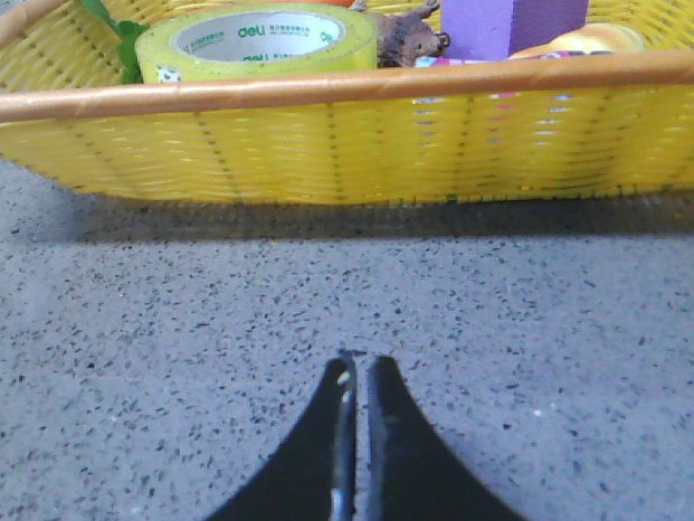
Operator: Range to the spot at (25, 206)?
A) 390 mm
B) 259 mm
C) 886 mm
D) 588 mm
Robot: B) 259 mm
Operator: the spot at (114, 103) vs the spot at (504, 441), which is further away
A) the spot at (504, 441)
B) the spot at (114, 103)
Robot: B) the spot at (114, 103)
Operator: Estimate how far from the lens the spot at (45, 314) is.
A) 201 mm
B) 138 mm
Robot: A) 201 mm
